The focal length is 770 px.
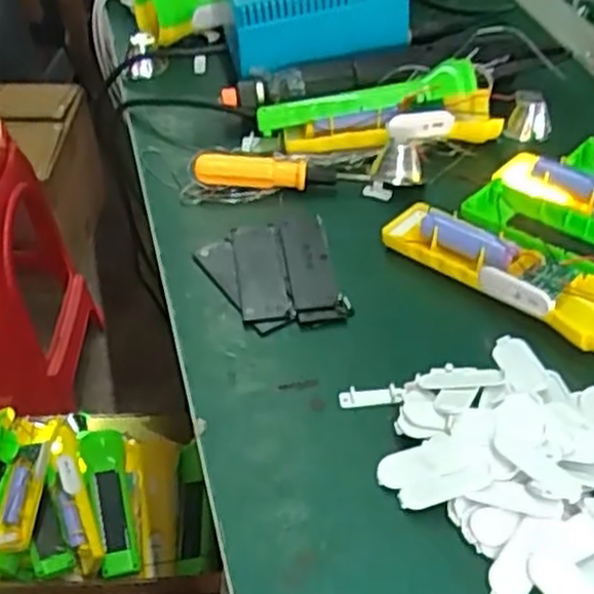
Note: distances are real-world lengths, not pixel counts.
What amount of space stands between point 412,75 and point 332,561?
0.411 metres

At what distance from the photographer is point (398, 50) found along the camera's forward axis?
65.3 centimetres

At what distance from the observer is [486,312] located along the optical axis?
484 mm

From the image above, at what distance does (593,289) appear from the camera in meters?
0.470

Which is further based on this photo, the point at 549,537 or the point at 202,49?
the point at 202,49

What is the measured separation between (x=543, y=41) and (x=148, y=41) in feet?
1.141

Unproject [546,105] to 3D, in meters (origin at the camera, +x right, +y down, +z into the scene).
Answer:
(0.198, -0.150, 0.649)

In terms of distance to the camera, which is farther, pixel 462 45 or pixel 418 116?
pixel 462 45

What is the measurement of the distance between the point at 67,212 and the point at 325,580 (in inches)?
55.46

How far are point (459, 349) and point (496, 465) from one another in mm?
95

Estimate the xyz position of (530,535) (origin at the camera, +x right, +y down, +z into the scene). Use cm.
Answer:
(11.1, 11.4, 36.0)

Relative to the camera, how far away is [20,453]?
2.826 feet

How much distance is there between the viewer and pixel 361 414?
432mm

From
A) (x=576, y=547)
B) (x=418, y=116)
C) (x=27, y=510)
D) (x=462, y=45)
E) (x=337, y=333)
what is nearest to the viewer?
(x=576, y=547)

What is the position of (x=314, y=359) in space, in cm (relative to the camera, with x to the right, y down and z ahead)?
(1.0, 3.9, 46.3)

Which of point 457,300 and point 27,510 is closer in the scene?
point 457,300

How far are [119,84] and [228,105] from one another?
0.445 ft

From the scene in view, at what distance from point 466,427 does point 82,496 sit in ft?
1.774

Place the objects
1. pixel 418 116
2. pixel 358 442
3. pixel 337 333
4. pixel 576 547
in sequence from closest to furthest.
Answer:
1. pixel 576 547
2. pixel 358 442
3. pixel 337 333
4. pixel 418 116

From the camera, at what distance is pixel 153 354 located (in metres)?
1.637

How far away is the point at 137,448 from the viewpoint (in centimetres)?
90.2

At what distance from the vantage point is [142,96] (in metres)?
0.703

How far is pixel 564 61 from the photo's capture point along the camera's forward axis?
65.6 centimetres
